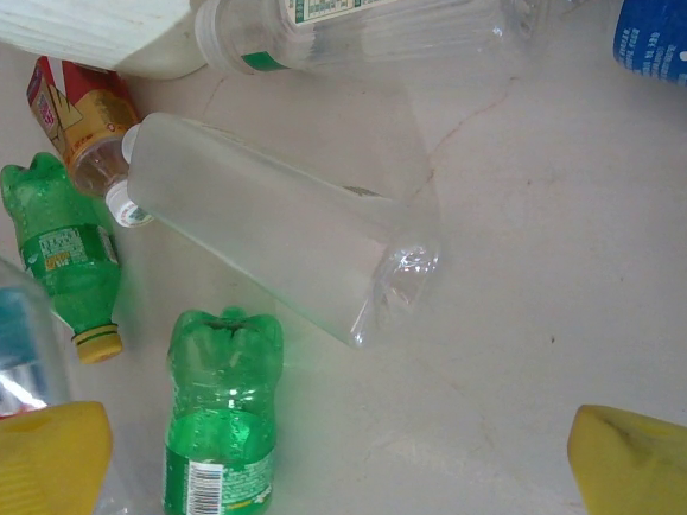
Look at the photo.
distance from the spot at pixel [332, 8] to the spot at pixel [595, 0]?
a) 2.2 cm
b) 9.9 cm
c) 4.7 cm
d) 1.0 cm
b
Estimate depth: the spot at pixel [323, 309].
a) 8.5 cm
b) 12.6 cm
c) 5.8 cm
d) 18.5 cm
d
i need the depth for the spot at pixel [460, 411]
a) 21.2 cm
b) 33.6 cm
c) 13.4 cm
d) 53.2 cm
a
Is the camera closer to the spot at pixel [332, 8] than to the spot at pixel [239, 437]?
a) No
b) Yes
b
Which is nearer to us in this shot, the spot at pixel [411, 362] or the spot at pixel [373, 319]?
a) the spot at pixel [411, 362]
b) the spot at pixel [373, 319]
b
